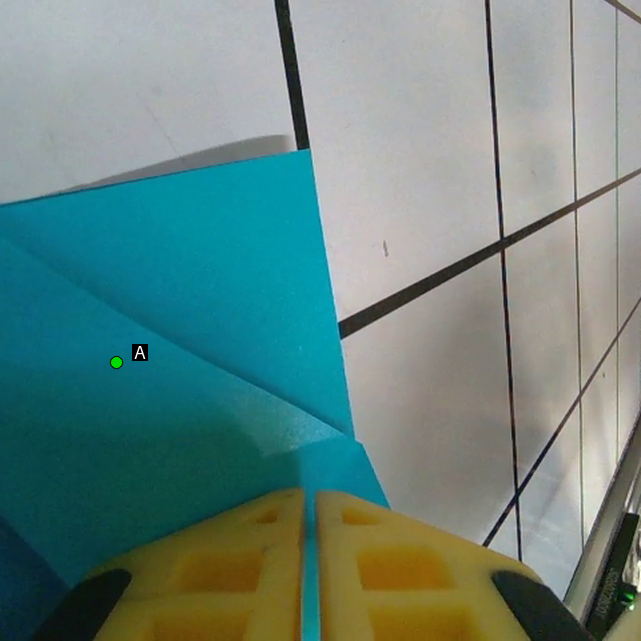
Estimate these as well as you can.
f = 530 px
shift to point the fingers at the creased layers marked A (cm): 2.5 to the left, then 3.7 up
